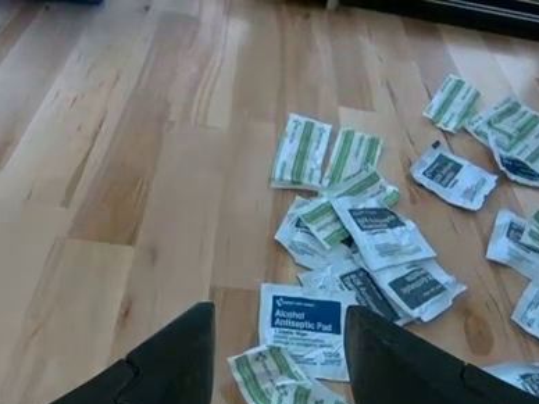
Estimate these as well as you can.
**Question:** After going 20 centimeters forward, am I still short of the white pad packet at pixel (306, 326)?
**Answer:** no

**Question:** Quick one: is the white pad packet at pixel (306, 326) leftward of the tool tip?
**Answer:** no

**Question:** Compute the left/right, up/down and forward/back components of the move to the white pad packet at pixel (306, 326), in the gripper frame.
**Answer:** right by 2.1 centimeters / down by 6.2 centimeters / forward by 11.3 centimeters

